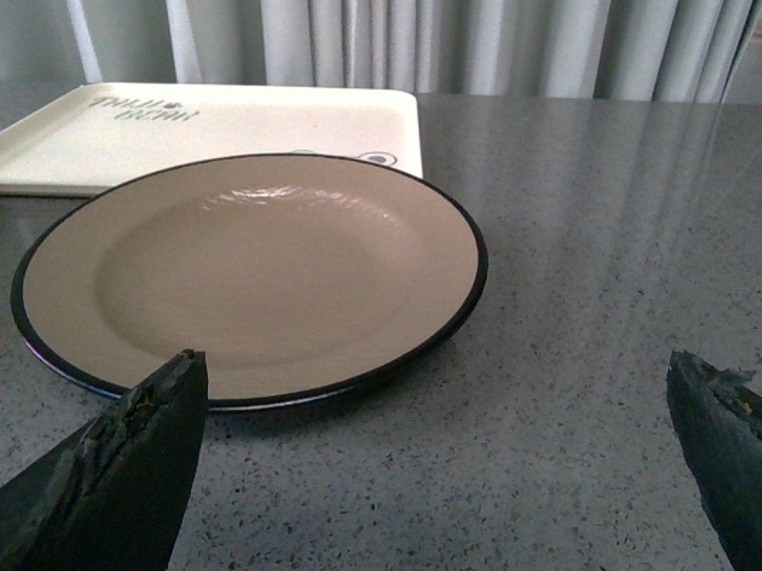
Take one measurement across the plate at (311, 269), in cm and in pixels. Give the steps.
True size ≈ 21.3 cm
Opposite edges: (16, 320), (483, 242)
Apparent size = sqrt((483 - 16)^2 + (320 - 242)^2) = 473 px
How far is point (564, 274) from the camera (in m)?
0.36
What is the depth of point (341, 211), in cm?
36.1
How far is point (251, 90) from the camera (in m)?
0.66
